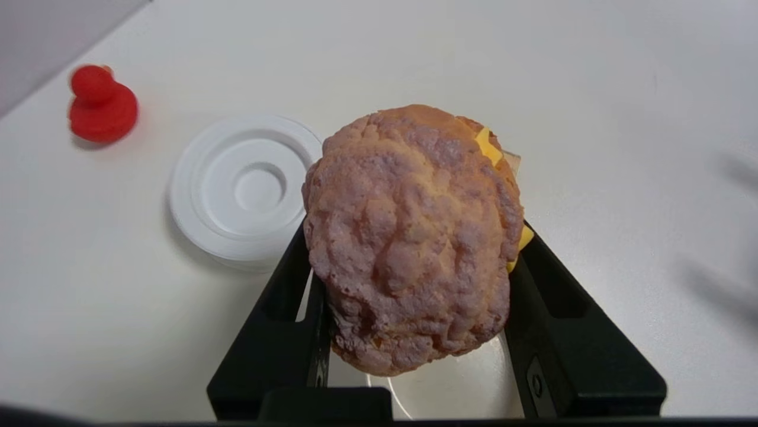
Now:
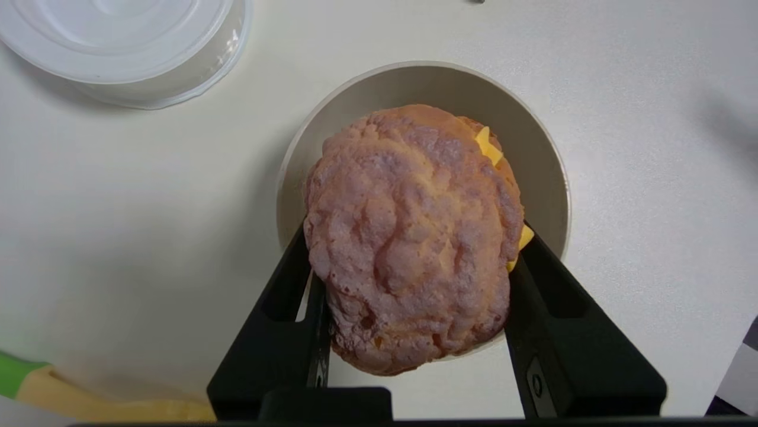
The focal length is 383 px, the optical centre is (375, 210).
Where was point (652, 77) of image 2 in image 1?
[642, 245]
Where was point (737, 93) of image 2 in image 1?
[715, 258]
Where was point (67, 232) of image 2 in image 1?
[178, 362]
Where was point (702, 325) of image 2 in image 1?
out of view
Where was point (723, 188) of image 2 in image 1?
[724, 339]
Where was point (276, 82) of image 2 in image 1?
hidden
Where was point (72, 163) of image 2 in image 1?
[190, 305]
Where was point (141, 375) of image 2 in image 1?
out of view
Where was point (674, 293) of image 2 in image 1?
out of view
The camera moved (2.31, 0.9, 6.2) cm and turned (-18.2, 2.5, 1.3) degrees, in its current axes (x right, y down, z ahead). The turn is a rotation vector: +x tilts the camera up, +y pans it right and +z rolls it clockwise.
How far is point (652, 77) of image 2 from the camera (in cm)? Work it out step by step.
Match in image 1: (642, 245)
Lens distortion: small
With the camera's turn undone = (642, 245) rotated by (18.2, -2.5, -1.3) degrees = (623, 117)
Disparity in y = 117 - 77 = 40 px
Pixels from centre = 117 - 210 = -93 px
Depth = (focal length * move down - pixels from centre * move ahead) / disparity = (383 * 0.9 - (-93) * 6.2) / 40 = (344.7 - (-576.6)) / 40 = 921.3 / 40 = 23.0 cm
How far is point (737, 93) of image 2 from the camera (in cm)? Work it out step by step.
Match in image 1: (715, 258)
Lens distortion: small
With the camera's turn undone = (715, 258) rotated by (18.2, -2.5, -1.3) degrees = (690, 128)
Disparity in x = 690 - 737 = -47 px
Pixels from centre = 690 - 375 = 315 px
Depth = (focal length * move right - pixels from centre * move ahead) / disparity = (383 * 2.31 - 315 * 6.2) / (-47) = (884.73 - 1953) / (-47) = -1068.27 / (-47) = 22.7 cm
